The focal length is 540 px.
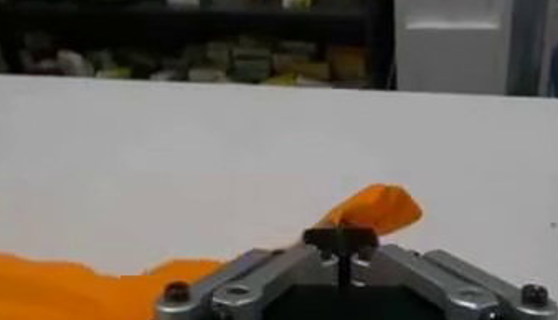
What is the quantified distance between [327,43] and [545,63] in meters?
0.740

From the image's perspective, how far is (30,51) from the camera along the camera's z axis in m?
2.240

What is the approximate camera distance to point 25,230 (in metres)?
0.385

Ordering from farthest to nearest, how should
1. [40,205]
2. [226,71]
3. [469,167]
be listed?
1. [226,71]
2. [40,205]
3. [469,167]

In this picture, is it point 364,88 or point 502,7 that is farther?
point 364,88

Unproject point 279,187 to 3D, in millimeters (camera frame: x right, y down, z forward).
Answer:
(1, 18, 380)

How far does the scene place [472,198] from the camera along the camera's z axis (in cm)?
34.1

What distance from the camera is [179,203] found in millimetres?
383

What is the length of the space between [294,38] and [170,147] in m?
1.525

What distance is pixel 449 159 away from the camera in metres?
0.377

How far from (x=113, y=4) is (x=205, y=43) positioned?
357 mm

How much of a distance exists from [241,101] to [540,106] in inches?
9.92

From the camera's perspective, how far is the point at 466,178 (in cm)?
35.8

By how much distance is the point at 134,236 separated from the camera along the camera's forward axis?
36.1cm

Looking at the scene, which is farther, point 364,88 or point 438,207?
point 364,88

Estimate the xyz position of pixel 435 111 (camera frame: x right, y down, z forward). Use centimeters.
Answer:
(12.7, -4.0, 43.0)

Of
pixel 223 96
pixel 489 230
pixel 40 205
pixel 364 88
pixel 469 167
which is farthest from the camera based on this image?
pixel 364 88

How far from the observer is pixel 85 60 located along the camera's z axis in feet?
6.813

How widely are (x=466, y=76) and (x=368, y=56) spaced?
0.963 feet

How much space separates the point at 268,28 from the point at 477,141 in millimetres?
1601

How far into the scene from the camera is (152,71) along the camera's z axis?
6.710ft

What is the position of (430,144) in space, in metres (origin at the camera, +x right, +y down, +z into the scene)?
(0.112, -0.012, 0.395)

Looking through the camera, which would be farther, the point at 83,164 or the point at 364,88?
the point at 364,88
